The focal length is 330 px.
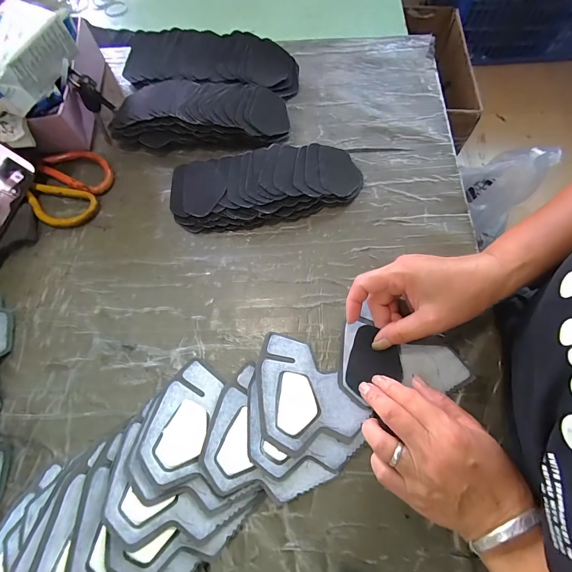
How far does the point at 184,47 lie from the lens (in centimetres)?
43.0

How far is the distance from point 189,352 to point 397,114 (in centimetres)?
40.0

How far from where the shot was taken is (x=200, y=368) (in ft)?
1.092

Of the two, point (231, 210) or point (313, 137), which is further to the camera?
point (313, 137)

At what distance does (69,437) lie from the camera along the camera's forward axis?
0.322 m

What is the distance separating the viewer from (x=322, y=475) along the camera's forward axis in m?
0.298

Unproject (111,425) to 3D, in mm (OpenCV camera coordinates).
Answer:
(-171, 136, 324)

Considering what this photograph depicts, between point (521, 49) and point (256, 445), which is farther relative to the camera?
point (521, 49)

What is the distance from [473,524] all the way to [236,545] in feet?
0.632

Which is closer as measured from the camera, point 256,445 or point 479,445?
point 479,445

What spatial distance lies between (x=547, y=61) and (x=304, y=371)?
7.560ft

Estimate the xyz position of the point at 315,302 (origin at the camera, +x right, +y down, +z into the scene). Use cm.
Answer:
(3.2, 1.7, 35.9)

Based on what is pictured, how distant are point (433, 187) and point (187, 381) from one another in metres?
0.354

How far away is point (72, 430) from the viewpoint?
1.065 ft

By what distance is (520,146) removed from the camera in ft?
4.840

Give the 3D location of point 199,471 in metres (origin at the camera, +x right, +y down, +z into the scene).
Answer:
(-0.074, 0.157, 0.283)

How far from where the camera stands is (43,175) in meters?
0.406

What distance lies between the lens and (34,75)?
0.342 metres

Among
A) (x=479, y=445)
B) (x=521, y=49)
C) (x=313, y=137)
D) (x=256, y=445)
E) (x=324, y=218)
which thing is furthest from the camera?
(x=521, y=49)

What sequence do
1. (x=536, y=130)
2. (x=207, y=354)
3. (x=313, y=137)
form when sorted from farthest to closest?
(x=536, y=130) > (x=313, y=137) > (x=207, y=354)

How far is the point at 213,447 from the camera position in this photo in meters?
0.293

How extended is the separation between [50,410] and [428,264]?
0.390 metres

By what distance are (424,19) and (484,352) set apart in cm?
78.4
